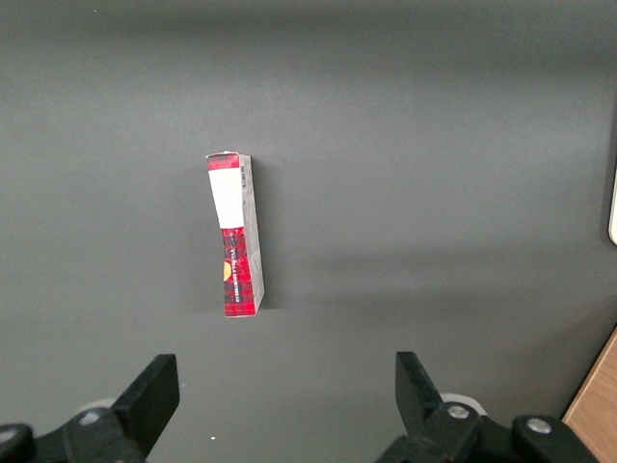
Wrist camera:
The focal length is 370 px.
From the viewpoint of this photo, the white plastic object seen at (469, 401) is 0.587 meters away.
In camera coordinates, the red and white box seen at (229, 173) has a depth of 0.435 meters.
